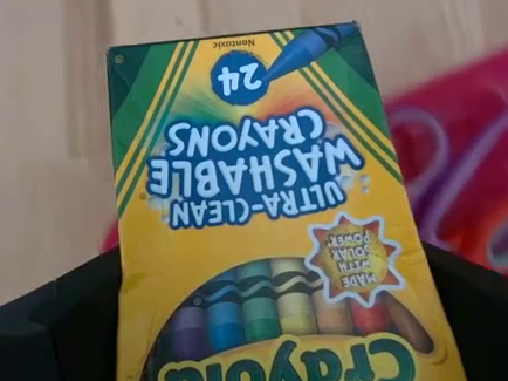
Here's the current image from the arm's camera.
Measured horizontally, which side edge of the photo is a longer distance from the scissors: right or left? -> left
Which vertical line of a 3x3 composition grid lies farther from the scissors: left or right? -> left
